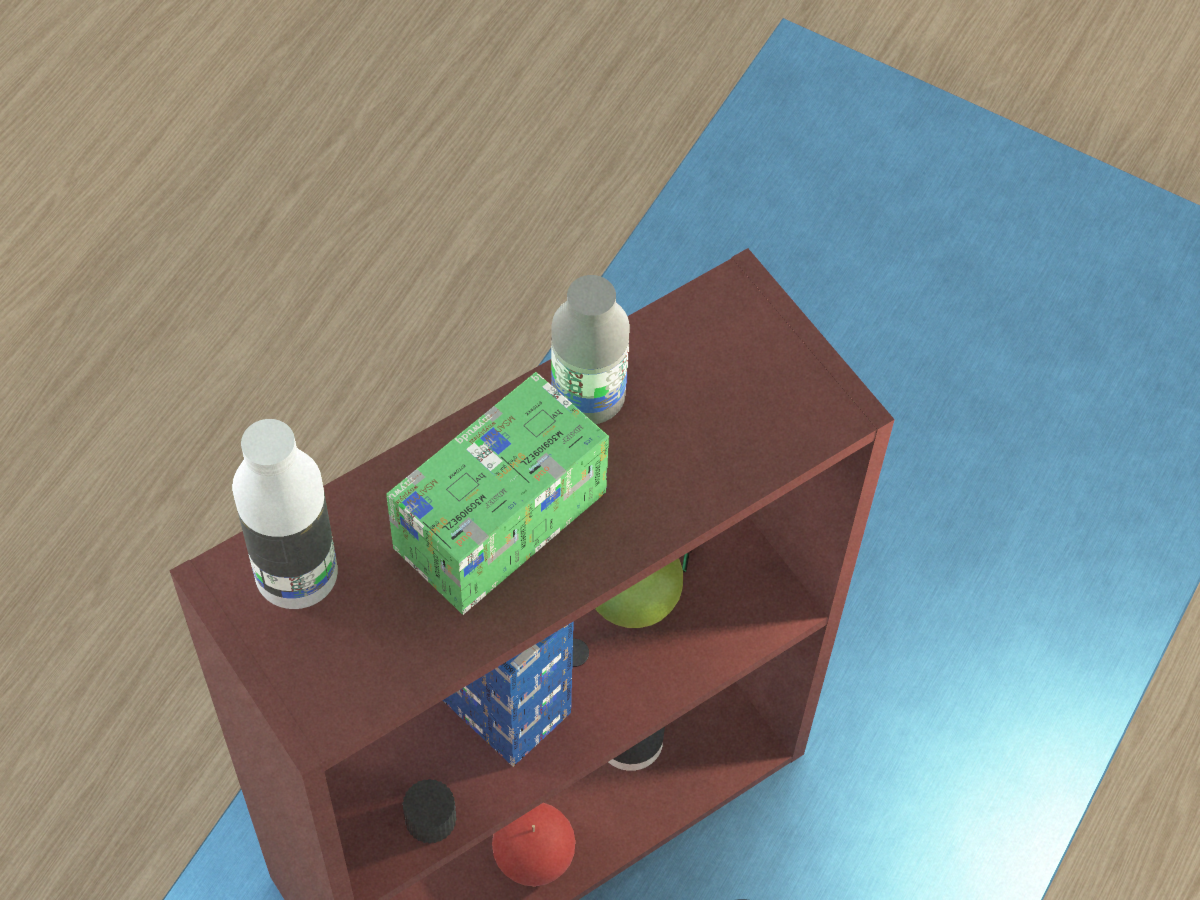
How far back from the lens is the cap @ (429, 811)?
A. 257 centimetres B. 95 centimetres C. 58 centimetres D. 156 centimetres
D.
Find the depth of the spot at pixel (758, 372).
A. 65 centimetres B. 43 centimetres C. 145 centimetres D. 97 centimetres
C.
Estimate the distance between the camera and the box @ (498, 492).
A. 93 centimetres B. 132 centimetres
B.
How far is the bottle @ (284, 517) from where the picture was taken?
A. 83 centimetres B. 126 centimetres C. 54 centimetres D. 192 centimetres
B.
